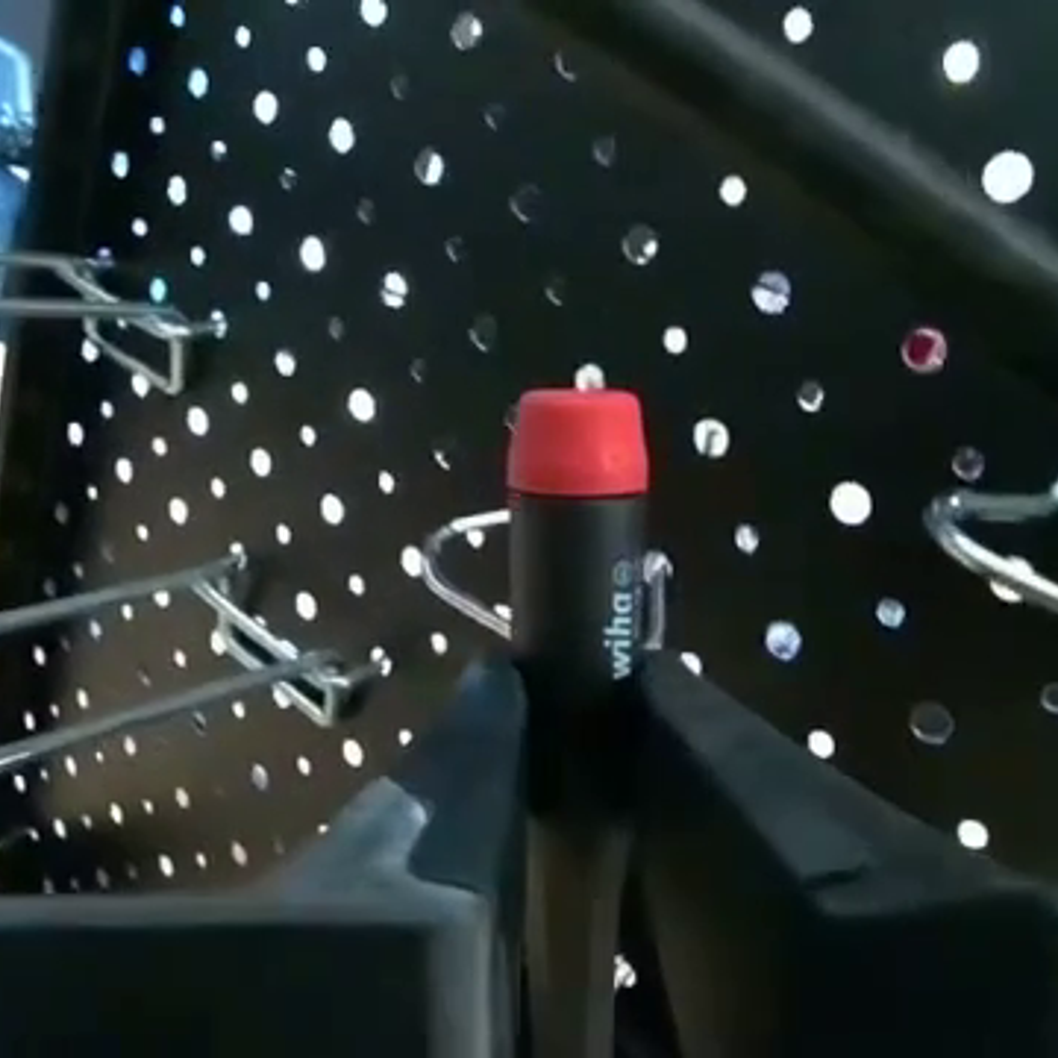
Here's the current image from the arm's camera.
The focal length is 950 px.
Operator: Please tell me the depth of the red cap at <574, 442> as seen from the camera. Answer in mm. Number only.
Robot: 97
Operator: how wide the red cap at <574, 442> is (mm)? Number only.
Robot: 14
